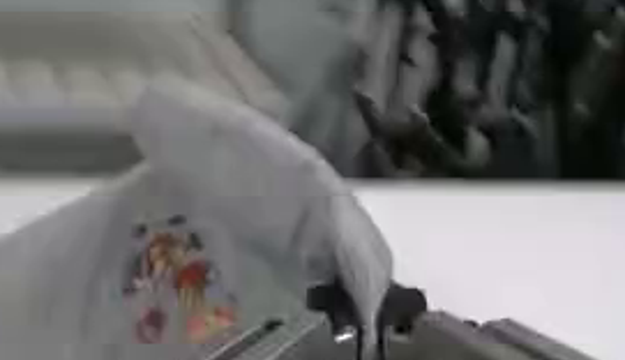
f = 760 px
camera to the spot at (515,3) distance pls
Tell me briefly.
It's roughly 135.4 cm from the lens.
Which has the larger depth value, the spot at (86,111) or the spot at (455,151)? Tell me briefly.
I think the spot at (455,151).
Compare the depth of the spot at (441,91) and the spot at (104,86); which is closer to the camera? Tell me briefly.
Should be the spot at (104,86).
camera to the spot at (74,47) distance pls
Tell me briefly.
The spot at (74,47) sits about 113.1 cm away.
Find the depth of the spot at (423,79). Tell me briefly.
The spot at (423,79) sits about 119.4 cm away.
What distance separates the spot at (455,151) from the spot at (74,47)? Tell me briefly.
Close to 64.5 cm.
